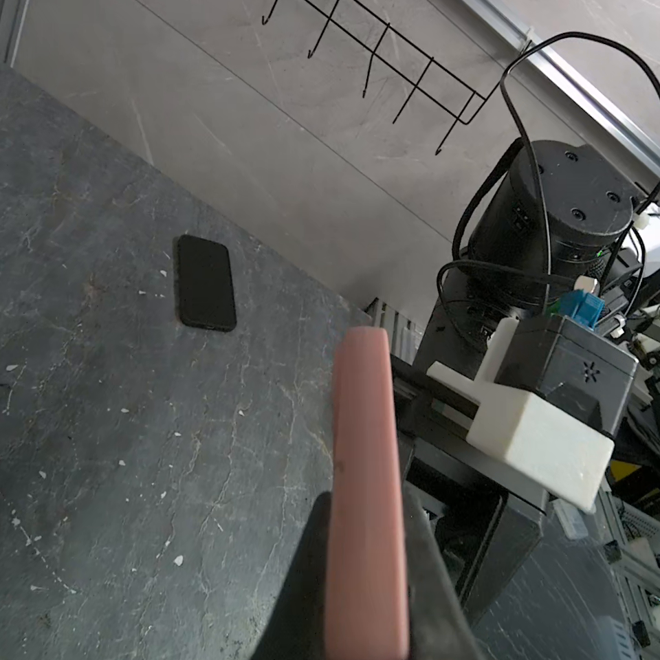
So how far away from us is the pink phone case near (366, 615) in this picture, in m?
0.060 m
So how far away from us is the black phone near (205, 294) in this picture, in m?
0.626 m
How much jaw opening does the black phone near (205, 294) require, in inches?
3.1 in
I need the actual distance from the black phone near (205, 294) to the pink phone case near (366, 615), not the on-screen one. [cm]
60.6 cm
